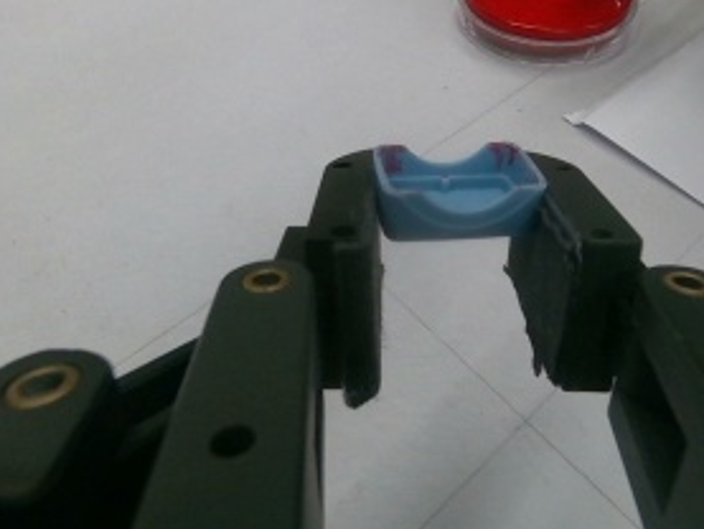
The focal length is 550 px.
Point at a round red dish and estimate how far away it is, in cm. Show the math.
Pixel: (550, 1)
Opposite edges: (463, 1), (634, 1)
Apparent size = 634 - 463 = 171 px
Physical size: about 7.5 cm
Distance = focal length * physical size / apparent size = 550 * 7.5 / 171 = 24.1 cm
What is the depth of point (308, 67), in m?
0.24
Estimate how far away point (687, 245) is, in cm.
18.3
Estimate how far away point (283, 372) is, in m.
0.06
